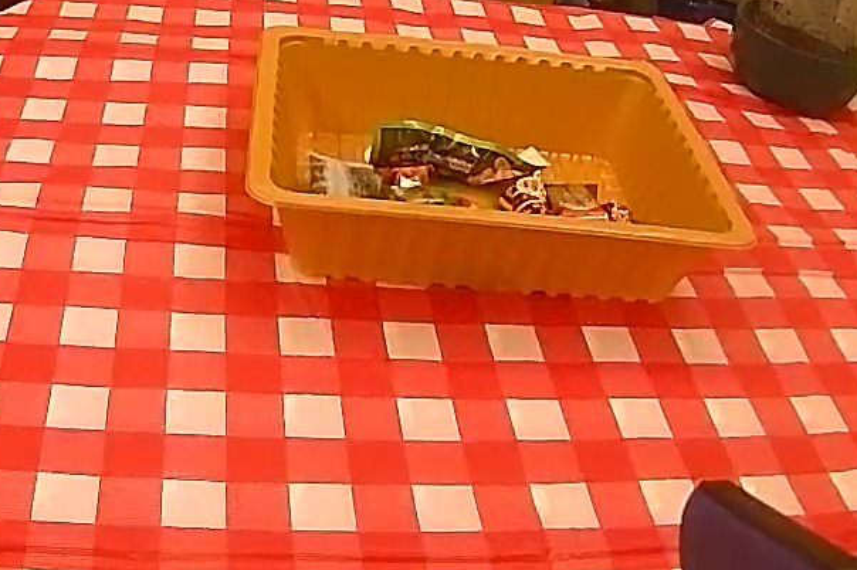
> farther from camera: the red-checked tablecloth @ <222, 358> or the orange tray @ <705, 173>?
the orange tray
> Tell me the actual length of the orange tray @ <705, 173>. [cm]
28.6 cm
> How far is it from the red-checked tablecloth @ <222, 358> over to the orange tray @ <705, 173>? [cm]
30.9 cm
